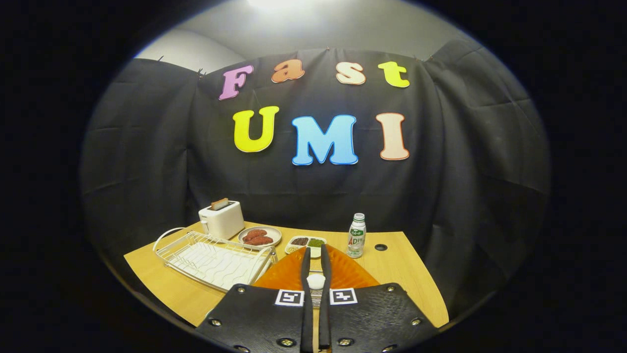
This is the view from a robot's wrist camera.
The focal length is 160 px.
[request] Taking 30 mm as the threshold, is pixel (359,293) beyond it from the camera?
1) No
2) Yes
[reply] 2) Yes
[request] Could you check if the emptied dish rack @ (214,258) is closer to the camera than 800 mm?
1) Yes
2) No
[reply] 1) Yes
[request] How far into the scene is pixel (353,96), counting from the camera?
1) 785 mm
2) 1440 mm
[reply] 1) 785 mm
